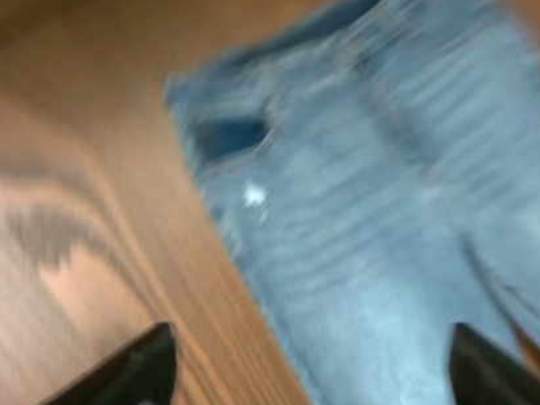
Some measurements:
Q: Looking at this photo, what's the depth of the denim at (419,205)?
a: 11 inches
b: 19 inches
A: b
Q: Which direction, left or right, aligns the end effector with the denim?
a: left
b: right
A: b
